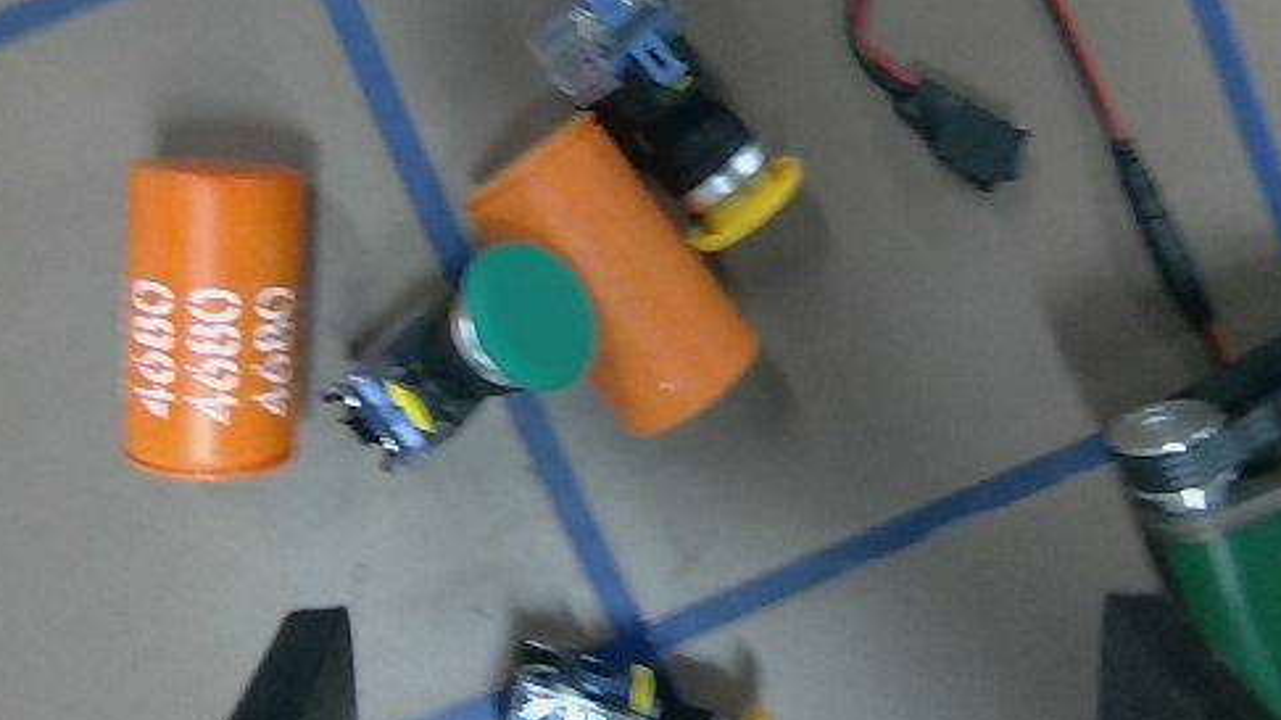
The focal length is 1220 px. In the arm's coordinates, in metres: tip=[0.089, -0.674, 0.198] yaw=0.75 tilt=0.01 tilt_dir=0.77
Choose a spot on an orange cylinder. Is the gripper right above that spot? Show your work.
Orange cylinder: at (676, 344)
Where the gripper would land: (659, 334)
Gap right in the image ~ 0.004 m
Gap up in the image ~ -0.003 m
Image right, in the arm's axes = (cos(yaw), sin(yaw)) = (cos(0.75), sin(0.75)) = (0.732, 0.682)
Image up, in the arm's axes = (-sin(yaw), cos(yaw)) = (-0.682, 0.732)
Move = gap right * image right + gap up * image up = 0.004 * (0.732, 0.682) + (-0.003) * (-0.682, 0.732) = (0.005, 0.001) m
Goal = tip + move = (0.089, -0.674) + (0.005, 0.001) = (0.094, -0.673) m
Length of the move = sqrt(0.005**2 + 0.001**2) = 0.005 m
Lined up (within 0.02 m)? 0.005 < 0.02, so yes
